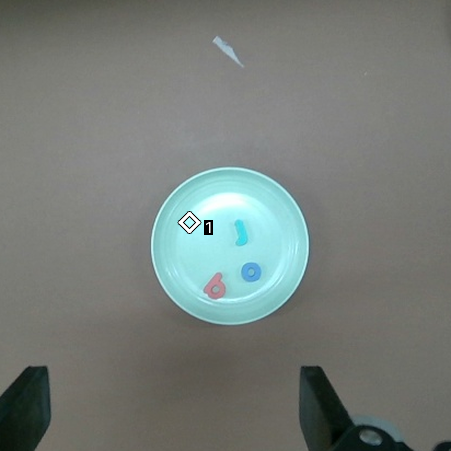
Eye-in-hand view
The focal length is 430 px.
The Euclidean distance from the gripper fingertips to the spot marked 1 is 39.3 centimeters.
